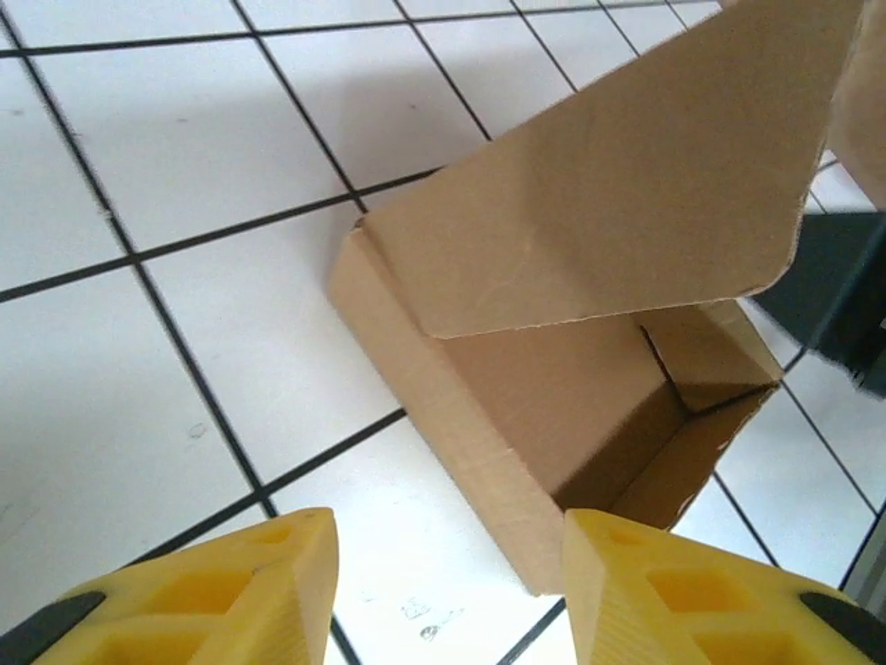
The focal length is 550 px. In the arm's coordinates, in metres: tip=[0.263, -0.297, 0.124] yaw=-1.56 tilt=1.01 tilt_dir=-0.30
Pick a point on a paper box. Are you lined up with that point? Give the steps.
Paper box: pixel (540, 416)
Going straight down, the gripper lands at: (300, 575)
Error right in the image ≈ 0.100 m
Error up in the image ≈ 0.070 m
Image right, in the arm's axes = (cos(yaw), sin(yaw)) = (cos(-1.56), sin(-1.56)) = (0.011, -1.000)
Image up, in the arm's axes = (-sin(yaw), cos(yaw)) = (1.000, 0.011)
Move = error right × image right + error up × image up = 0.100 × (0.011, -1.000) + 0.070 × (1.000, 0.011) = (0.071, -0.099) m
Goal = tip + move = (0.263, -0.297) + (0.071, -0.099) = (0.334, -0.396) m
Length of the move = √(0.071² + (-0.099)²) = 0.122 m
Lined up (within 0.02 m)? 0.122 ≥ 0.02, so no
